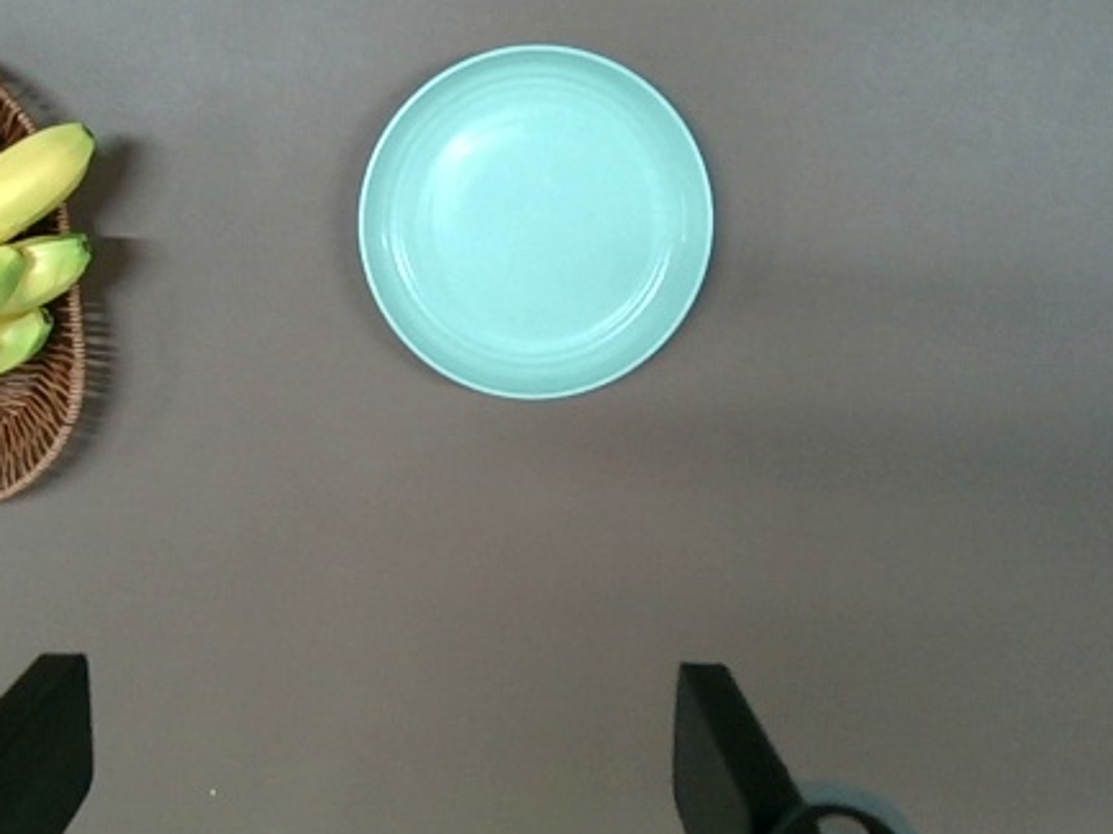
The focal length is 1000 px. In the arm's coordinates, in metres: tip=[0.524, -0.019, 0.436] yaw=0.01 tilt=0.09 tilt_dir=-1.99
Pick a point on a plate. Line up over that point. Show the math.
Plate: at (537, 191)
Going straight down, the gripper lands at: (456, 326)
Error right in the picture ≈ 0.048 m
Error up in the picture ≈ 0.079 m
Picture right, in the arm's axes = (cos(yaw), sin(yaw)) = (cos(0.01), sin(0.01)) = (1.000, 0.010)
Picture up, in the arm's axes = (-sin(yaw), cos(yaw)) = (-0.010, 1.000)
Move = error right × picture right + error up × picture up = 0.048 × (1.000, 0.010) + 0.079 × (-0.010, 1.000) = (0.047, 0.079) m
Target = tip + move = (0.524, -0.019) + (0.047, 0.079) = (0.571, 0.060) m
Distance to move = √(0.047² + 0.079²) = 0.092 m
Lined up already (within 0.02 m)? 0.092 ≥ 0.02, so no
